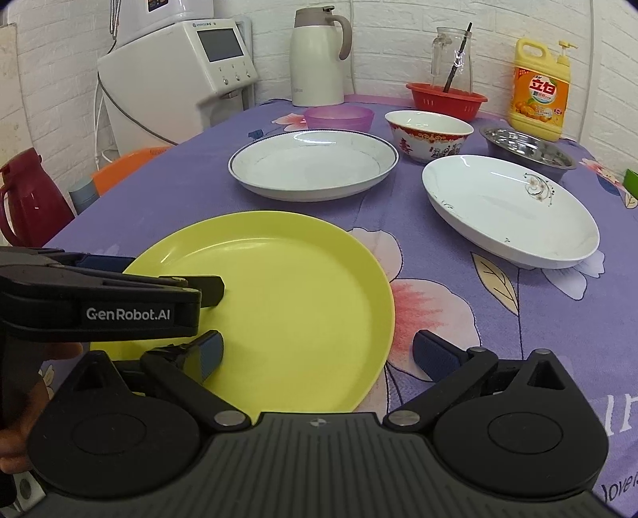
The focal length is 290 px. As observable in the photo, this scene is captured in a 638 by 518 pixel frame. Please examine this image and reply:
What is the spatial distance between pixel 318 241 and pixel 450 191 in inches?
5.67

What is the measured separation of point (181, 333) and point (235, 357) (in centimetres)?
5.3

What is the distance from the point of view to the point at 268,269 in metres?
0.201

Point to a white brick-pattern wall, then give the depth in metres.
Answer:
[398,24], 0.546 metres

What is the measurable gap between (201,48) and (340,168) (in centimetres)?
53.5

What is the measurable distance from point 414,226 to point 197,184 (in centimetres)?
24.1

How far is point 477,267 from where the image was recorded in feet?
0.636

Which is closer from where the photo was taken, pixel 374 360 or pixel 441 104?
pixel 374 360

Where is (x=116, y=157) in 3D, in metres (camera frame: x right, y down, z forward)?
(-0.699, -0.349, 0.802)

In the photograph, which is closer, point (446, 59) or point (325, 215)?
point (325, 215)

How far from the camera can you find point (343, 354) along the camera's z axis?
148 mm

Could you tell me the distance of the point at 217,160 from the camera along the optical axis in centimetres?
37.4

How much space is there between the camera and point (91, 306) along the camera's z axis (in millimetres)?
73

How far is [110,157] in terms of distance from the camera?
30.91 inches

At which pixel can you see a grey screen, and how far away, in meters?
(222,45), 0.583 meters

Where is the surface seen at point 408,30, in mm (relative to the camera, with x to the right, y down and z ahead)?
(219, -567, 549)

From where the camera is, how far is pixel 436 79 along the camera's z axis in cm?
50.4

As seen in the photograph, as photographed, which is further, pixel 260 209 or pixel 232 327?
pixel 260 209

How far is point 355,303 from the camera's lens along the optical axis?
0.173m
